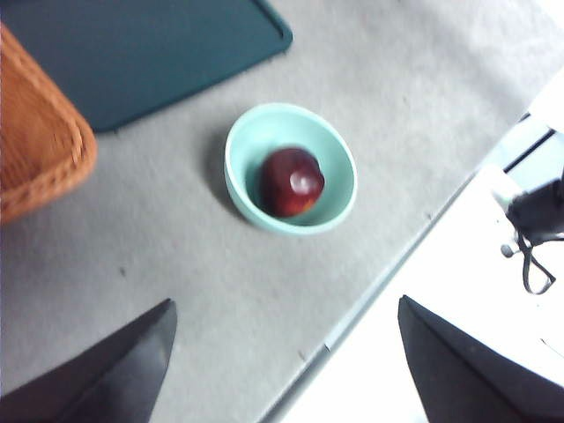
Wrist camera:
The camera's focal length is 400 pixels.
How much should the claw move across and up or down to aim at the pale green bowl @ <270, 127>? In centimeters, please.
left: 1.8 centimetres, up: 1.5 centimetres

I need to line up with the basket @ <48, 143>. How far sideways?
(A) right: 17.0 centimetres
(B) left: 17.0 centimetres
B

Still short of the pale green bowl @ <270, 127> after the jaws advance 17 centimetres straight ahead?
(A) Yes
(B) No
A

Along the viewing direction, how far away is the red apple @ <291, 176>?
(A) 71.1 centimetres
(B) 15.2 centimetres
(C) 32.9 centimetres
C

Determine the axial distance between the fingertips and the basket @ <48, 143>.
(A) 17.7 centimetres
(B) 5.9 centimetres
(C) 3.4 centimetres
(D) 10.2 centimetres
A

